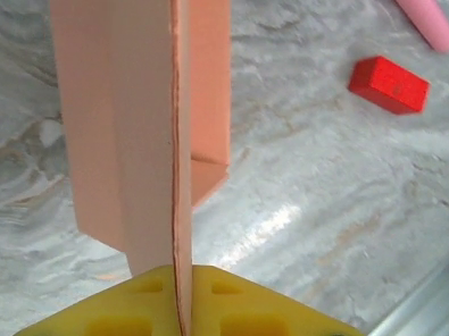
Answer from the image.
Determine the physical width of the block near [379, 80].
3.9 cm or so.
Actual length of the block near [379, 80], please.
Probably 6.7 cm.
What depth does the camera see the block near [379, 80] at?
The camera is 37.1 cm from the block near [379, 80].
